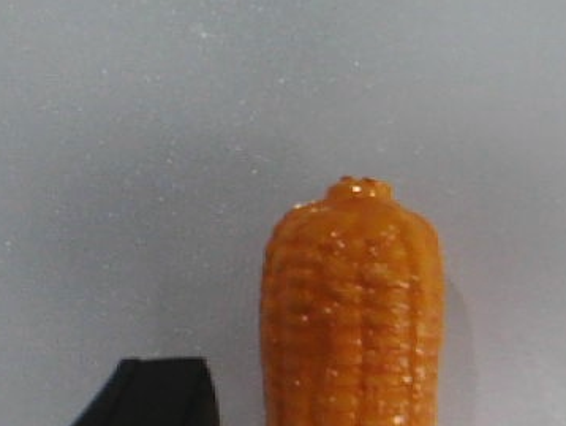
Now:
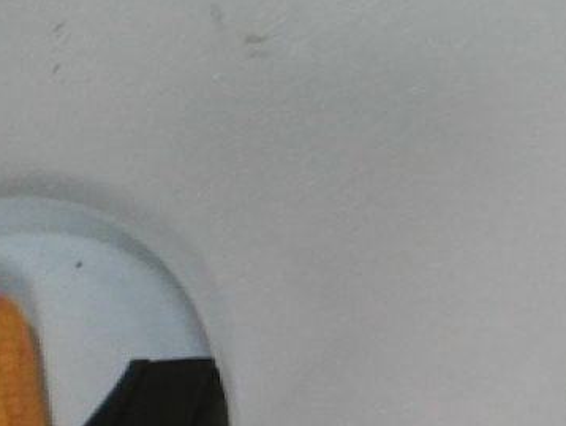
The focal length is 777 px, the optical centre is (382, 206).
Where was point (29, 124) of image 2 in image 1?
out of view
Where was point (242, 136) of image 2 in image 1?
out of view
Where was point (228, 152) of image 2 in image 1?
out of view
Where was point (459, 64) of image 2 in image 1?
out of view
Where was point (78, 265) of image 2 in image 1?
out of view
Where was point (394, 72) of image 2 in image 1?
out of view
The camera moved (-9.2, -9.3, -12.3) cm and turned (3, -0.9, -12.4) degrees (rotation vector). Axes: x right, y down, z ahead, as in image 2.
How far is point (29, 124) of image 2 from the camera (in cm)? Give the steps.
Same point in image 1: out of view, so can't triangulate
Depth ≈ 36.5 cm
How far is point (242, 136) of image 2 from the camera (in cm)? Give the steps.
Same point in image 1: out of view, so can't triangulate
Depth ≈ 36.4 cm
